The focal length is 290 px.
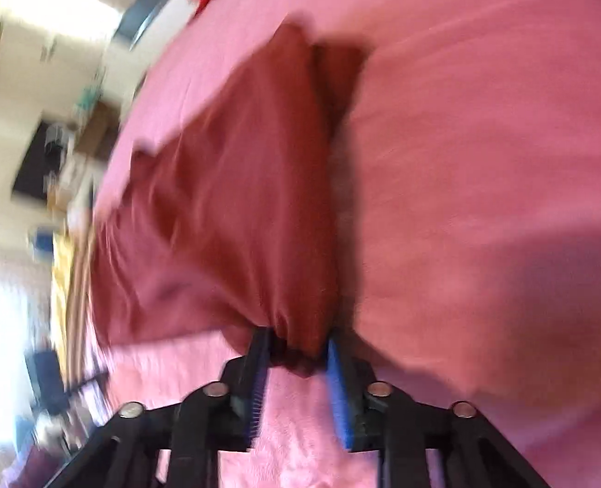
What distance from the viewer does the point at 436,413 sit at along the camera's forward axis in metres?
0.066

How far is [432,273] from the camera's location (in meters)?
0.118

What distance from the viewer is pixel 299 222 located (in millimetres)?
144

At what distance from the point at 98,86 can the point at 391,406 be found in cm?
253.3

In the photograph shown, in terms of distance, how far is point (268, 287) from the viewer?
14.9cm

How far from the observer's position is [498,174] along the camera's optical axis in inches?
4.21

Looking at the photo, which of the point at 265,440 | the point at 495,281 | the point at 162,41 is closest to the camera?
the point at 495,281

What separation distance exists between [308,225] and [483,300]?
90 millimetres

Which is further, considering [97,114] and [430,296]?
[97,114]

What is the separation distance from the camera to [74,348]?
487 mm

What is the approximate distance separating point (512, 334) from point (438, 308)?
36mm

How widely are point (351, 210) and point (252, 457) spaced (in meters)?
0.168

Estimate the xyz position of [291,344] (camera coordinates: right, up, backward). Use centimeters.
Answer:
(-0.4, -4.7, -12.9)

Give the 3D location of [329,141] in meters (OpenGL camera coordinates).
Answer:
(0.019, 0.069, -0.182)

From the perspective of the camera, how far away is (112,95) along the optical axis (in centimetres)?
164.8

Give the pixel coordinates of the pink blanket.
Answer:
[504,156]

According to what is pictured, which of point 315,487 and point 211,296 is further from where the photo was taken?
point 211,296

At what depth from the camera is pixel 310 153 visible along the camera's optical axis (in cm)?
15.6
